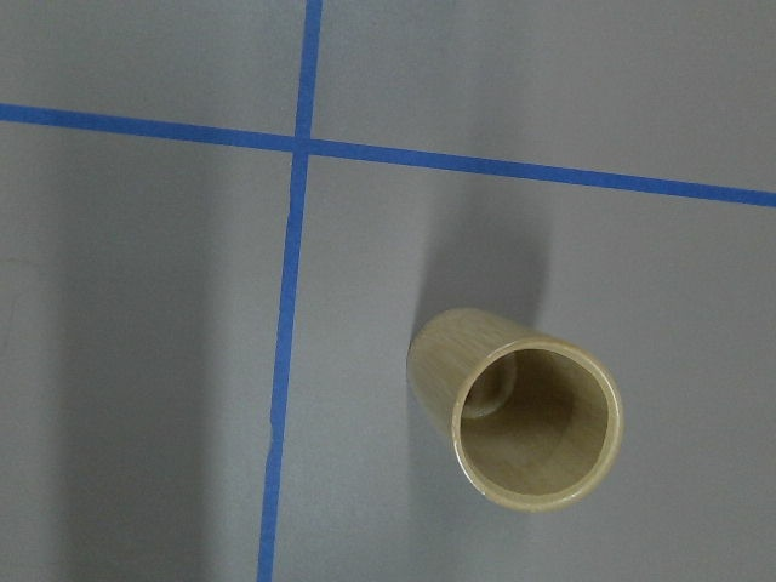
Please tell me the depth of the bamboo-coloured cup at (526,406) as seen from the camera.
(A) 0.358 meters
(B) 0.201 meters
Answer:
(A) 0.358 meters
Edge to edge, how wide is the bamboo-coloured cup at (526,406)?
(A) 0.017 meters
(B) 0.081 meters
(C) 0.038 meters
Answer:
(B) 0.081 meters
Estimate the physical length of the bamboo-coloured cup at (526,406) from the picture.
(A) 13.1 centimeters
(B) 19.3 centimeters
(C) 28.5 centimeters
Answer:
(A) 13.1 centimeters
